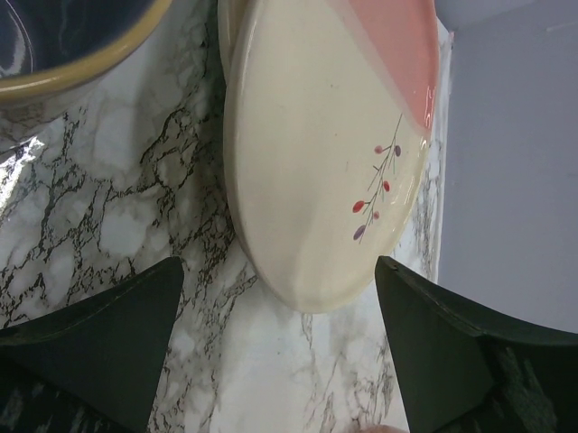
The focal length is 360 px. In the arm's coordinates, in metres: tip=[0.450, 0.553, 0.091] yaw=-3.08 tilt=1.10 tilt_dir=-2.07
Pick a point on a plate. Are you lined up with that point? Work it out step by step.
Plate: at (334, 77)
Where the gripper would land if lowered vertically: (254, 262)
Error right in the picture ~ 0.041 m
Error up in the picture ~ 0.091 m
Picture right, in the arm's axes = (cos(yaw), sin(yaw)) = (cos(-3.08), sin(-3.08)) = (-0.998, -0.062)
Picture up, in the arm's axes = (-sin(yaw), cos(yaw)) = (0.062, -0.998)
Move = error right * picture right + error up * picture up = 0.041 * (-0.998, -0.062) + 0.091 * (0.062, -0.998) = (-0.035, -0.093) m
New position = tip + move = (0.450, 0.553) + (-0.035, -0.093) = (0.415, 0.460) m
Length of the move = sqrt((-0.035)**2 + (-0.093)**2) = 0.099 m
Lined up (within 0.02 m)? 0.099 >= 0.02, so no
